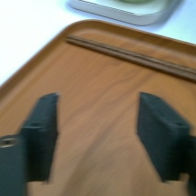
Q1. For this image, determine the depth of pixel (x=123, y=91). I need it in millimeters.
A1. about 185 mm

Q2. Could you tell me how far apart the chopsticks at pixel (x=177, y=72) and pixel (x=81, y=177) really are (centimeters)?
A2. about 13.3 cm

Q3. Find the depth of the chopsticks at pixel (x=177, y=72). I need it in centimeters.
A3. about 19.8 cm

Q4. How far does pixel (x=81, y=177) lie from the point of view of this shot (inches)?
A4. about 5.4 in

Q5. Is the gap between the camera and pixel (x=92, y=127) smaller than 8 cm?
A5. no

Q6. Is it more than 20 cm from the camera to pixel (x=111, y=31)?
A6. yes

